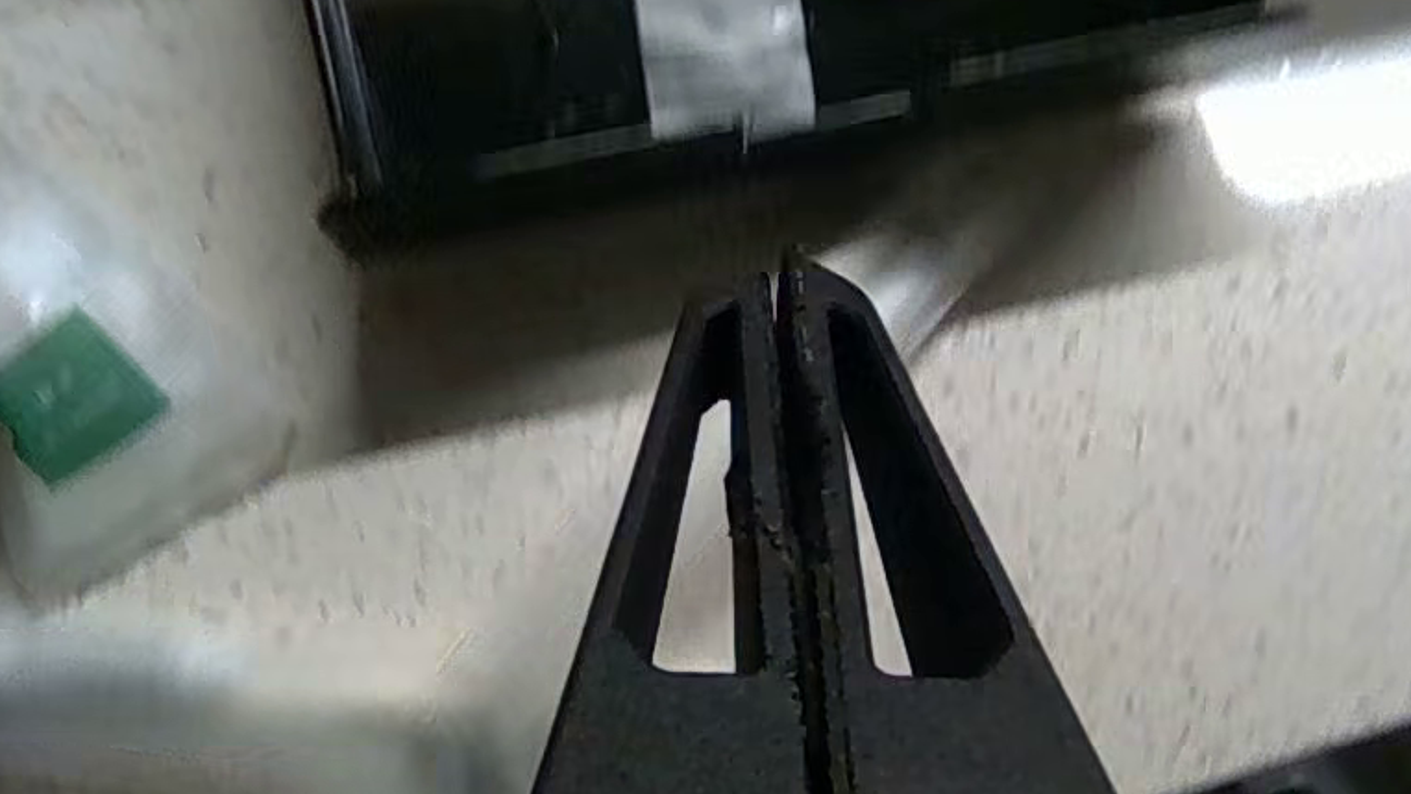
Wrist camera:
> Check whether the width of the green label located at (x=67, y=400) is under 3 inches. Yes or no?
yes
